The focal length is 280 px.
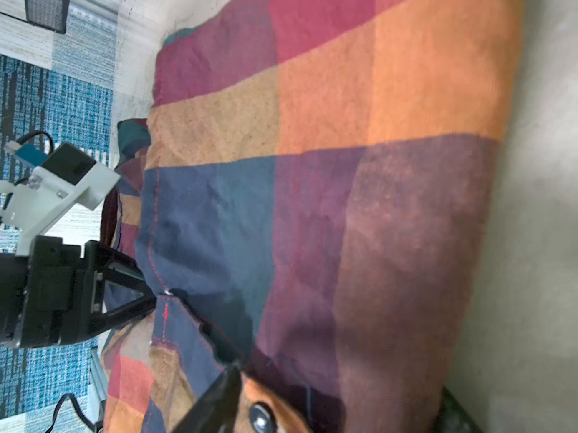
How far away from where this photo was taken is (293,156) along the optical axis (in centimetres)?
10.6

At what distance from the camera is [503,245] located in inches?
2.87

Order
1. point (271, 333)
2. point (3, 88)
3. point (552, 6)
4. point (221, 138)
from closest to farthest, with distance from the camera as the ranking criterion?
1. point (552, 6)
2. point (271, 333)
3. point (221, 138)
4. point (3, 88)

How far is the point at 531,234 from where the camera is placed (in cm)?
6.8

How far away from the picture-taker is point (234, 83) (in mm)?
142

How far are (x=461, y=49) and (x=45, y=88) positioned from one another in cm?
84.5

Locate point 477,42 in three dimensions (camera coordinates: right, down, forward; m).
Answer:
(0.046, -0.040, 0.064)

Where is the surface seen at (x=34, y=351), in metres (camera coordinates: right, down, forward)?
(-0.531, 0.268, 0.664)

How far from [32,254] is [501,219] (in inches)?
11.37

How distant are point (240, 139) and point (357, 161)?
0.230 feet

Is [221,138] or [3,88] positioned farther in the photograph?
[3,88]

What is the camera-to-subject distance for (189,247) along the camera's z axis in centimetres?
17.5

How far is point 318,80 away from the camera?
9.7 centimetres

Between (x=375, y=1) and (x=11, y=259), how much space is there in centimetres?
28.4

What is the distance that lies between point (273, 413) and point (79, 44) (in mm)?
873

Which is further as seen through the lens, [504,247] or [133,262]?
[133,262]

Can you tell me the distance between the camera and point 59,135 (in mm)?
686

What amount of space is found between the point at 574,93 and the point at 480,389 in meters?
0.080

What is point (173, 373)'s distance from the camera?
0.568 ft

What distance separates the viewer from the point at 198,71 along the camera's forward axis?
0.572 ft

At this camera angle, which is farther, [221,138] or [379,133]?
[221,138]

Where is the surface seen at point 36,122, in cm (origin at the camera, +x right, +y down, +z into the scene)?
(-51.6, -18.2, 66.4)

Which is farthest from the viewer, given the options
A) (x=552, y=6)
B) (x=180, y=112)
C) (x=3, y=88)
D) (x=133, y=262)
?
(x=3, y=88)
